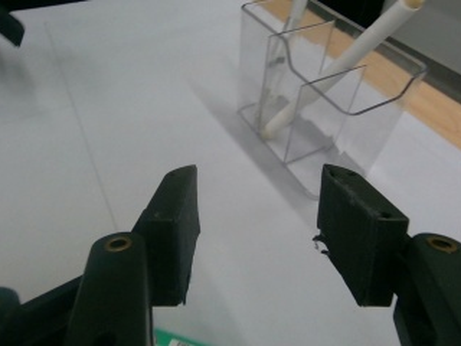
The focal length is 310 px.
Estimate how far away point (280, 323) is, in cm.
18.6
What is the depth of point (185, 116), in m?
0.306
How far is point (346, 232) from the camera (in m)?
0.083
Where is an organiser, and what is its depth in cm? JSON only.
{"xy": [336, 133], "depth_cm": 19.1}
